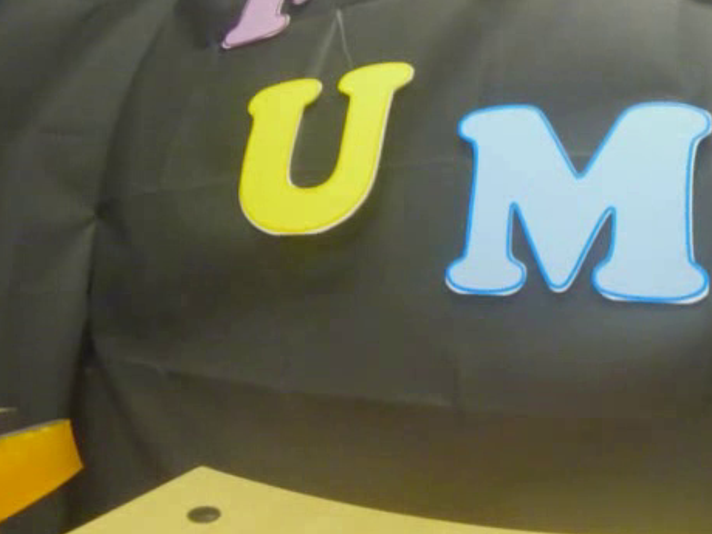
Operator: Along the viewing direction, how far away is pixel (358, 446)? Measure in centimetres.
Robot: Roughly 68.7 centimetres.
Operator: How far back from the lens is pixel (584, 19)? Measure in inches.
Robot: Depth: 24.4 inches.
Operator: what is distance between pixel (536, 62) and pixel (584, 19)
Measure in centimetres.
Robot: About 11.9 centimetres.
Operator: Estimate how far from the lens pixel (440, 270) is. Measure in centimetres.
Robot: 65.6 centimetres from the camera.
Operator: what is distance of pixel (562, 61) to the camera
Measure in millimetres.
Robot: Pixel (562, 61) sits about 624 millimetres away.
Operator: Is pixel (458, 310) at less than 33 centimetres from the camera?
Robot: No.
